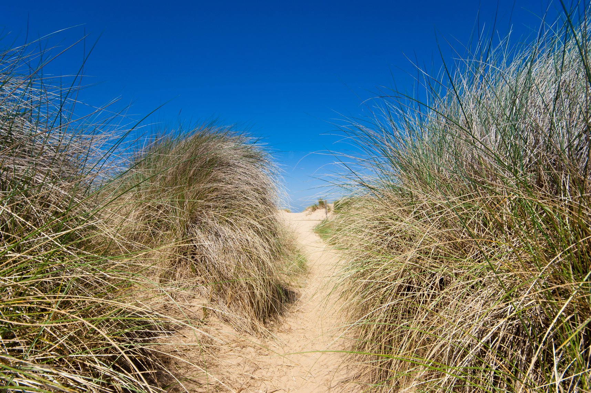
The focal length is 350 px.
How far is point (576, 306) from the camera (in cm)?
98.3
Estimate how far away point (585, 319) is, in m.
0.971
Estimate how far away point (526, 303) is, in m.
1.061
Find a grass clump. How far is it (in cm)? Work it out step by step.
Location: (208, 221)
Opposite edges: (155, 141), (274, 315)
Size in the image = sqrt((274 - 155)^2 + (315 - 141)^2) = 211 px
True size ≈ 140.0 cm
Depth = focal length * true size / size in the image = 350 * 140.0 / 211 = 232.2 cm
